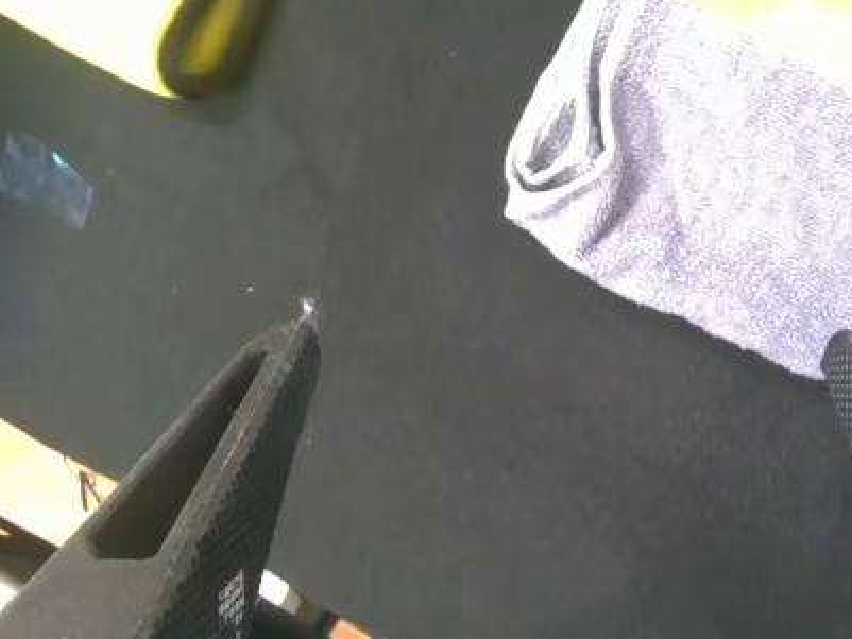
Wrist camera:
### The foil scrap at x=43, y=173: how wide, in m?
approximately 0.031 m

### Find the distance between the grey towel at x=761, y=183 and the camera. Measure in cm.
approximately 25.7 cm

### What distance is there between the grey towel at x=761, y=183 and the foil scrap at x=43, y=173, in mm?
approximately 371 mm

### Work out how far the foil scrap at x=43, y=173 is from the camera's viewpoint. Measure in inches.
approximately 14.7 in

